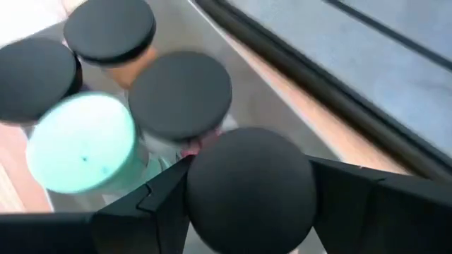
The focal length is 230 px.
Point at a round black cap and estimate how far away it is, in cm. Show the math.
Pixel: (251, 203)
Opposite edges: (186, 189), (315, 191)
Apparent size = √((315 − 186)² + (191 − 189)²) = 129 px
Physical size ≈ 4.4 cm
Depth = focal length × physical size ÷ apparent size = 230 × 4.4 ÷ 129 = 7.8 cm
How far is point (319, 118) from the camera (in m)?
0.205
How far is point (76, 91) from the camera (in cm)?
11.2
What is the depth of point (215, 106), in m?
0.098
